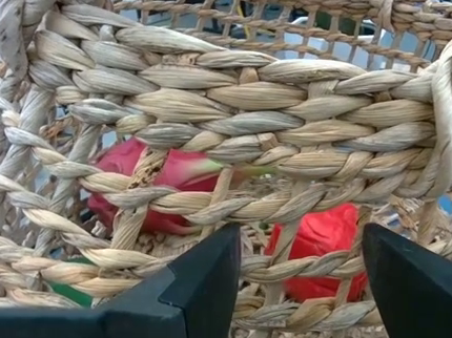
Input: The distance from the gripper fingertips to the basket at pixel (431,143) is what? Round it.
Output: The fingertips are 5 centimeters from the basket.
